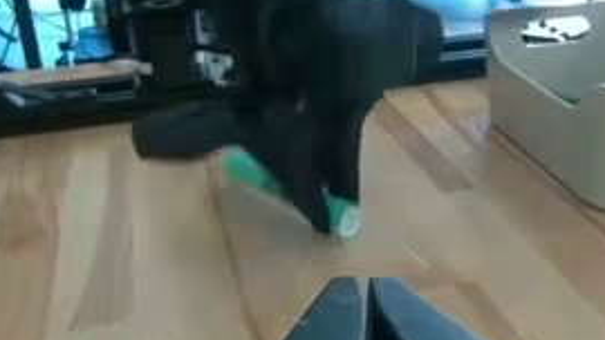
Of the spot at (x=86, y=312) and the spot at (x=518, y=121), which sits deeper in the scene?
the spot at (x=518, y=121)
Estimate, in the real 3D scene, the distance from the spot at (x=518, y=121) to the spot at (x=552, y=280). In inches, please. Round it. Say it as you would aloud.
seven inches
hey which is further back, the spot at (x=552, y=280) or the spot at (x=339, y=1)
the spot at (x=552, y=280)
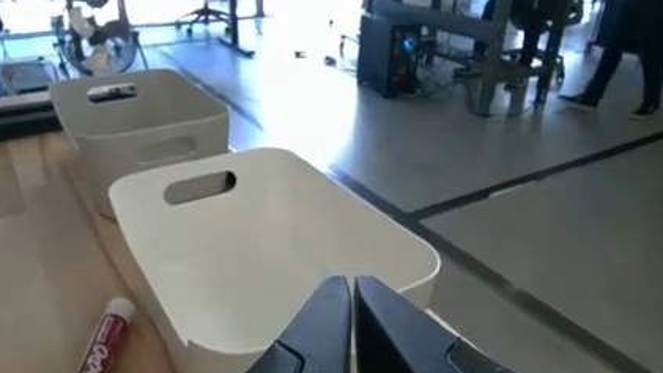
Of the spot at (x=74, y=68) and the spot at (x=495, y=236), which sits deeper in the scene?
the spot at (x=74, y=68)
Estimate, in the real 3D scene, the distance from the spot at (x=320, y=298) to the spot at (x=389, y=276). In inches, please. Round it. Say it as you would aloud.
nine inches
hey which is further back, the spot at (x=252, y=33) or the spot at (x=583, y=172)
the spot at (x=252, y=33)
